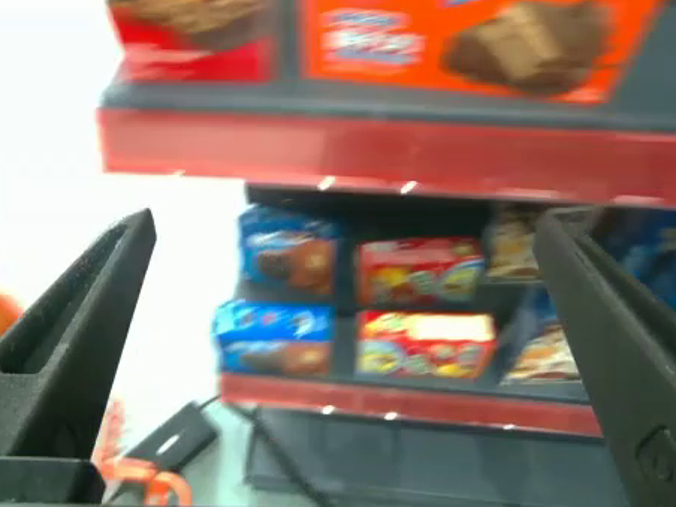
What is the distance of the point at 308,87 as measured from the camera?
274mm

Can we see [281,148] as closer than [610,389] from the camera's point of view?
No

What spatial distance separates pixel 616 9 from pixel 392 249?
39.7 centimetres

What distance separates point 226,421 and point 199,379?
0.12 metres

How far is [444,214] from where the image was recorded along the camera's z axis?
0.63 meters

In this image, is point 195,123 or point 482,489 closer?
point 195,123

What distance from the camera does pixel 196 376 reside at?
3.518 ft

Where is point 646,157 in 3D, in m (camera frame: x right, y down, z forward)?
(0.158, -0.049, 0.265)

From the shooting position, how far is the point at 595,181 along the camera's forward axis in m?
0.27

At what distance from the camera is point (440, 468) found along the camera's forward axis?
35.57 inches

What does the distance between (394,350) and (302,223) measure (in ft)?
0.62

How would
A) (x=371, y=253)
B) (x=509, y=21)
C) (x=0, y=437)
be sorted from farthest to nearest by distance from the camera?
(x=371, y=253) → (x=509, y=21) → (x=0, y=437)

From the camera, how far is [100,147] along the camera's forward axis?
0.27 meters

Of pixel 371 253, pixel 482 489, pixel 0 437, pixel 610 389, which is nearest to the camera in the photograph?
pixel 0 437

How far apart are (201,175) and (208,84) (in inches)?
2.01

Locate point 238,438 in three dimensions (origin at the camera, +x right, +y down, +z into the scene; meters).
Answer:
(-0.202, 0.375, 0.982)

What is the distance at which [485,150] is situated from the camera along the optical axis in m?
0.26

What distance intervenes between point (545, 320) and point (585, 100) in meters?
0.29

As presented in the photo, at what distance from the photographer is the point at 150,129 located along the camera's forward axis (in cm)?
26.8

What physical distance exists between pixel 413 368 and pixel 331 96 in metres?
0.40

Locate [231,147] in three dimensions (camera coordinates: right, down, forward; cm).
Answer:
(-6.0, -5.9, 27.2)

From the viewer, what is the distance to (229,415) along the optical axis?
3.313 feet

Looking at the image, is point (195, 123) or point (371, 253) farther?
point (371, 253)
